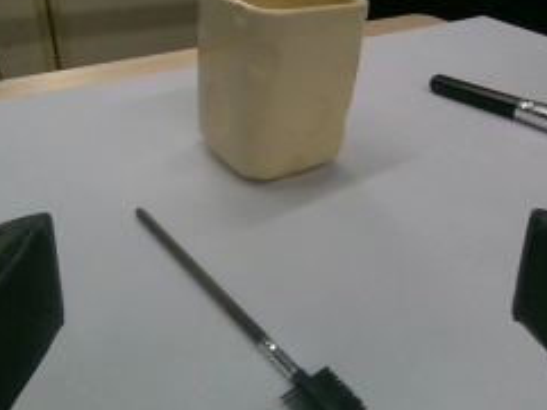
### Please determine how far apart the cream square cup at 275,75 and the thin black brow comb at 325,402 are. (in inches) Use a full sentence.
In the real scene, the cream square cup at 275,75 and the thin black brow comb at 325,402 are separated by 6.5 inches, point to point.

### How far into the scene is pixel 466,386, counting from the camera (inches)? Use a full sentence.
As far as I can tell, pixel 466,386 is 8.3 inches from the camera.

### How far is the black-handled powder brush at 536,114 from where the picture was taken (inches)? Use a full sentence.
As far as I can tell, the black-handled powder brush at 536,114 is 16.2 inches from the camera.

